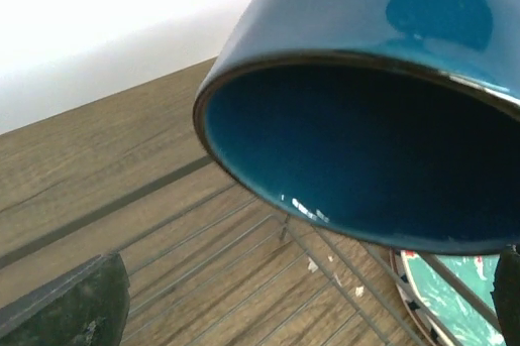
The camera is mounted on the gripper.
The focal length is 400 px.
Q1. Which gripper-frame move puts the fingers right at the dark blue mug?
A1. 0.016m to the right; 0.056m up; 0.014m back

